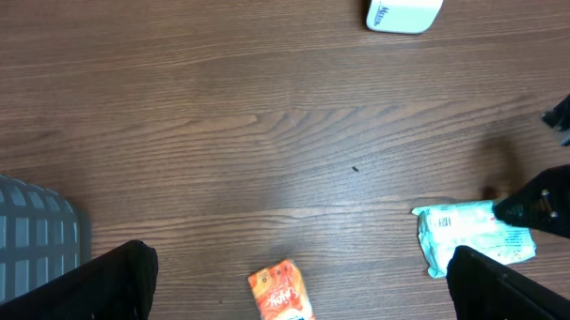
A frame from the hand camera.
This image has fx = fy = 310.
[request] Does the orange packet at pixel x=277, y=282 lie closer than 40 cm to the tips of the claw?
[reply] yes
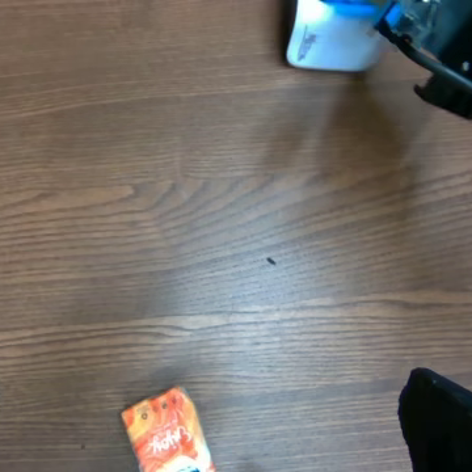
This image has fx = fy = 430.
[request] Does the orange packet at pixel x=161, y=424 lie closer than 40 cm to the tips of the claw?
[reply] yes
